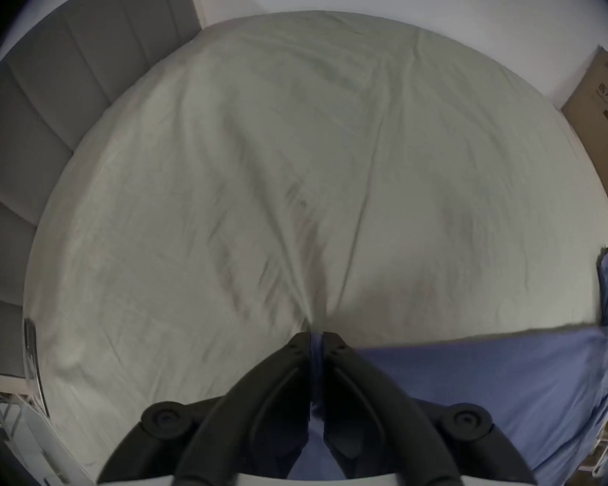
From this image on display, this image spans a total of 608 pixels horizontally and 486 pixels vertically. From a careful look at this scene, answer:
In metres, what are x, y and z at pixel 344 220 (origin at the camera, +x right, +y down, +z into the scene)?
(0.025, -0.014, 0.125)

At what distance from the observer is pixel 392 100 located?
6.62 inches

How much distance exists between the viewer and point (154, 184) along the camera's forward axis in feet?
0.47

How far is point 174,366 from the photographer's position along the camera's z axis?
3.93 inches

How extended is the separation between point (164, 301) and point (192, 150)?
0.398 ft

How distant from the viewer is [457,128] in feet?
0.52

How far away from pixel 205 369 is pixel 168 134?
20.8cm

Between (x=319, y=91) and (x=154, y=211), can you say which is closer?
(x=154, y=211)

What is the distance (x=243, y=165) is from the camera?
0.469 feet

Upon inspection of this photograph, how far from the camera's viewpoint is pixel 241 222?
0.420 ft

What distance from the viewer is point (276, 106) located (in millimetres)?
166

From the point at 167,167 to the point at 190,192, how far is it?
45 mm

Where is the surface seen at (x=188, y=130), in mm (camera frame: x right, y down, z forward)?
(-111, -106, 163)

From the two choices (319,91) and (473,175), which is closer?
(473,175)

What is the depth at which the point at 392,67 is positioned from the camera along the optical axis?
0.20 m

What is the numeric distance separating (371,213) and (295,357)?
0.307 feet

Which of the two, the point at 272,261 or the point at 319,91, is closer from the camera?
the point at 272,261

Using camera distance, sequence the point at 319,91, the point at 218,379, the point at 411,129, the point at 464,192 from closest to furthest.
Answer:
the point at 218,379 < the point at 464,192 < the point at 411,129 < the point at 319,91

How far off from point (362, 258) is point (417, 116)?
15.8 centimetres

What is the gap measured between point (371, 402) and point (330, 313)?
58 millimetres

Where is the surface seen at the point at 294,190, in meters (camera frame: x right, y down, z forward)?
(-0.007, -0.034, 0.134)

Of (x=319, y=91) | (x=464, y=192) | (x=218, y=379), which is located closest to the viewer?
(x=218, y=379)

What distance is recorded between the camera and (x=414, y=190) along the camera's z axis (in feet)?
0.43
